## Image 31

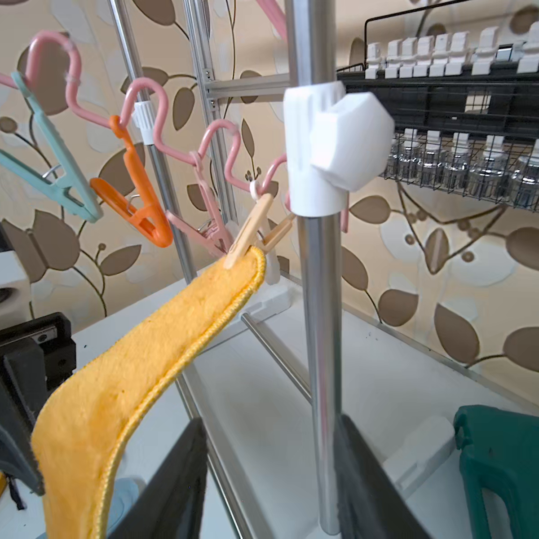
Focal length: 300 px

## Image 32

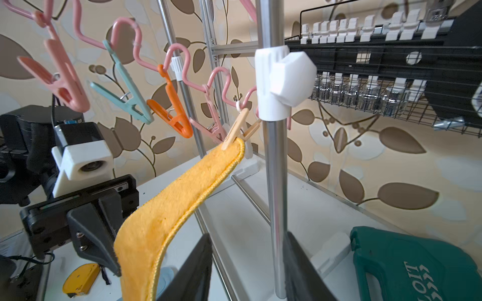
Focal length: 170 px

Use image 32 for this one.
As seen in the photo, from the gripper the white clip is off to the right.
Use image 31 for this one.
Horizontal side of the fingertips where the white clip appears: right
